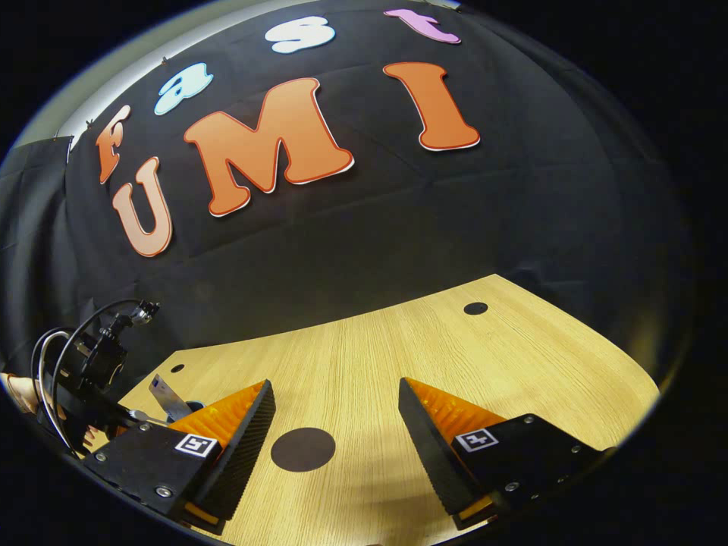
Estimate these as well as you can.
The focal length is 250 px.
How far away from the viewer does the spot at pixel (472, 360) sit? [centimetres] -> 31.2 cm
Q: distance between the spot at pixel (535, 311) and the spot at pixel (452, 379)? [centimetres] -> 22.3 cm
Depth estimate for the spot at pixel (365, 139), please. [centimetres] -> 42.6 cm
What distance separates the spot at pixel (293, 279) from the camera? [centimetres] -> 55.7 cm
Can you tell how far the spot at pixel (424, 207) is from the camera? [centimetres] -> 48.9 cm
What is the distance between the camera and the spot at pixel (484, 236)? [centimetres] -> 51.3 cm
In this picture, how far from the camera is the spot at pixel (535, 311)? [centimetres] -> 36.0 cm
